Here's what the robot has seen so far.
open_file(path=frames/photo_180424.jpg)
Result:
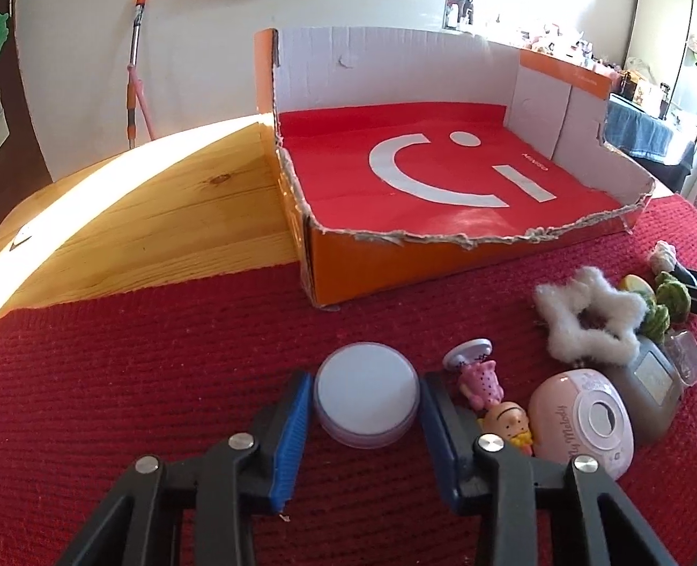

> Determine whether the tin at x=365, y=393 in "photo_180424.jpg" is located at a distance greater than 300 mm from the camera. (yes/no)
no
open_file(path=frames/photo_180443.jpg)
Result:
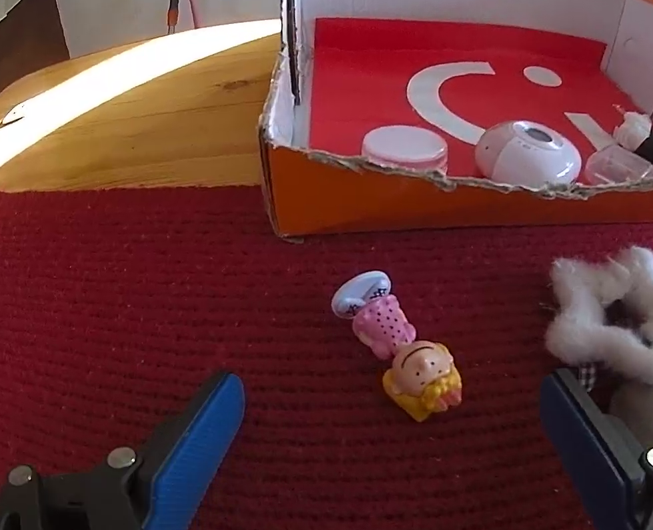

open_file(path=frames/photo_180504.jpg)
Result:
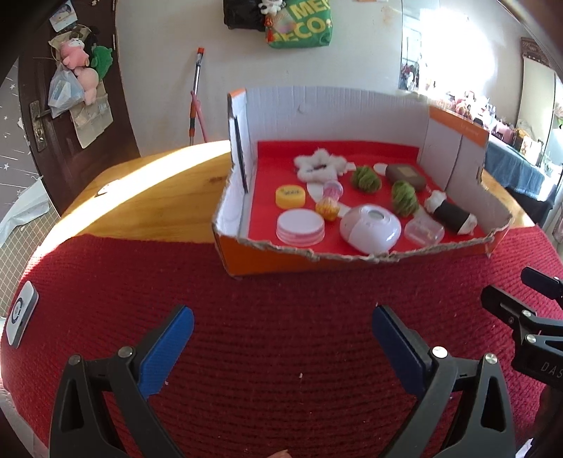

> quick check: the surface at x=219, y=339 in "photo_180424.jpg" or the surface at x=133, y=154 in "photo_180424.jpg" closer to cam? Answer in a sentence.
That would be the surface at x=219, y=339 in "photo_180424.jpg".
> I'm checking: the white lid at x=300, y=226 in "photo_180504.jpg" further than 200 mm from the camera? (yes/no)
no
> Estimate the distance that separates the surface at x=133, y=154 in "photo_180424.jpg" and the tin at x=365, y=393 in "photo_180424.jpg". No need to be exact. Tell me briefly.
Straight line: 396 mm.
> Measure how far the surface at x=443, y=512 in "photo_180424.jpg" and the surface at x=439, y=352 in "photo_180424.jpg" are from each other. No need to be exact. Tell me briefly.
Looks like 68 mm.
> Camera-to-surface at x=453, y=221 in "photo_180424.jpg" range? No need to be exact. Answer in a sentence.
The depth is 196 mm.
